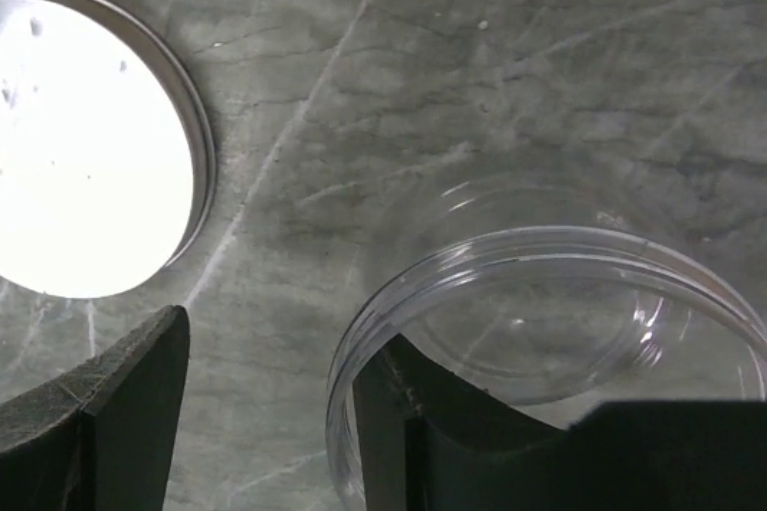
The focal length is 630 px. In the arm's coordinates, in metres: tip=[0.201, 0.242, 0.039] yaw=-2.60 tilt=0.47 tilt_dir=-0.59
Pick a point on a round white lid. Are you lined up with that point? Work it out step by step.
Round white lid: at (42, 128)
Where the gripper would land: (295, 263)
Gap right in the picture ~ -0.063 m
Gap up in the picture ~ 0.039 m
Picture right, in the arm's axes = (cos(yaw), sin(yaw)) = (cos(-2.60), sin(-2.60)) = (-0.857, -0.516)
Picture up, in the arm's axes = (-sin(yaw), cos(yaw)) = (0.516, -0.857)
Move = gap right * picture right + gap up * picture up = -0.063 * (-0.857, -0.516) + 0.039 * (0.516, -0.857) = (0.074, -0.001) m
Goal = tip + move = (0.201, 0.242) + (0.074, -0.001) = (0.275, 0.241) m
Length of the move = sqrt(0.074**2 + (-0.001)**2) = 0.074 m
Lined up (within 0.02 m)? 0.074 >= 0.02, so no
